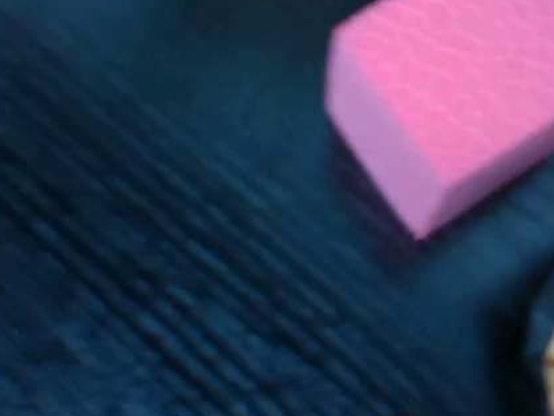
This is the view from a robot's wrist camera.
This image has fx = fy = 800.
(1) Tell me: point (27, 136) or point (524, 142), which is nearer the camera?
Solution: Point (524, 142)
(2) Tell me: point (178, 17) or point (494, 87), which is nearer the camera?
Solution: Point (494, 87)
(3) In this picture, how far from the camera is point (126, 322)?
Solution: 18.2 cm
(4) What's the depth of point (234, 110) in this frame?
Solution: 19.7 cm
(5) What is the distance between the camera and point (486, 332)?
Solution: 18.2 cm
